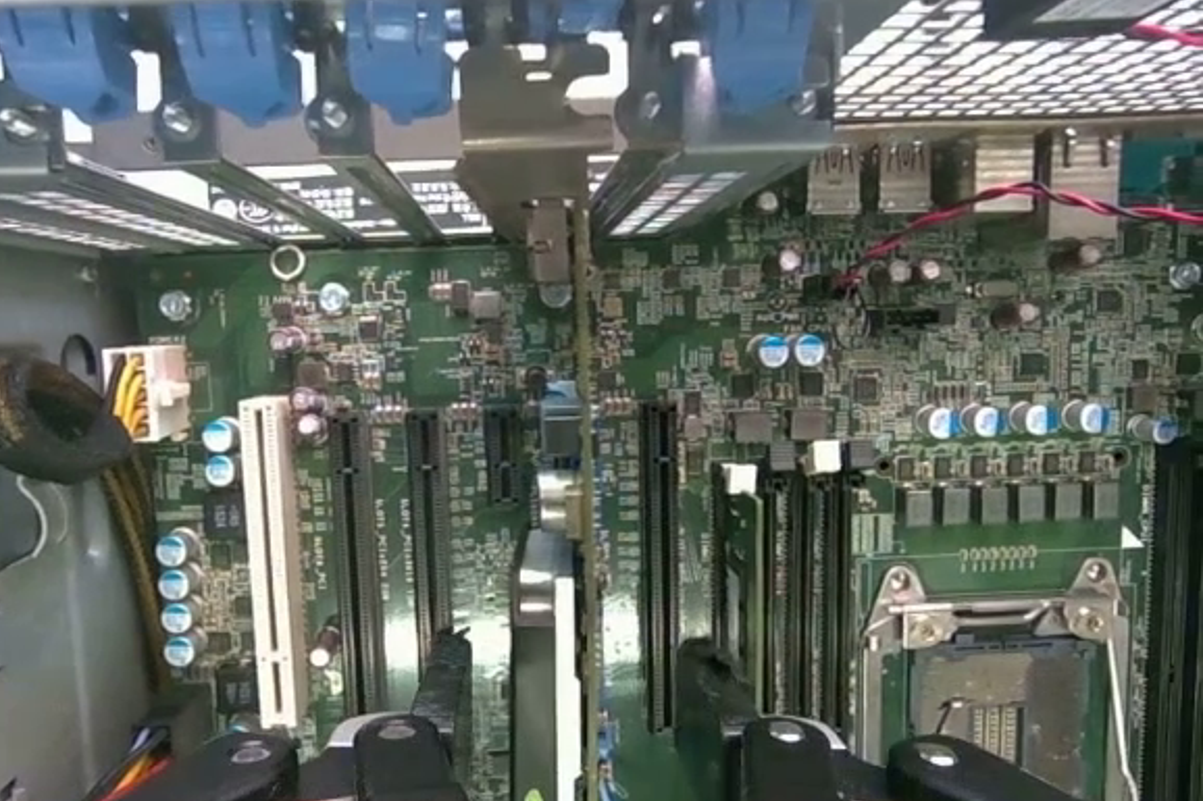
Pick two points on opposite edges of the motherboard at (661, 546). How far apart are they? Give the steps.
True size ≈ 26.7 cm
Opposite edges: (188, 594), (1153, 498)
Apparent size = √((1153 − 188)² + (594 − 498)²) = 970 px
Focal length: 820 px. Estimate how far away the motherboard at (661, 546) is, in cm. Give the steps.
Depth = focal length × true size ÷ apparent size = 820 × 26.7 ÷ 970 = 22.6 cm
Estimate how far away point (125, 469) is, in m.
0.210
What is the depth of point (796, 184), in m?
0.209
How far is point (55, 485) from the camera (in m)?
0.176
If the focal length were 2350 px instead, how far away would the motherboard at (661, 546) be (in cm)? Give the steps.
Depth = focal length × true size ÷ apparent size = 2350 × 26.7 ÷ 970 = 64.7 cm
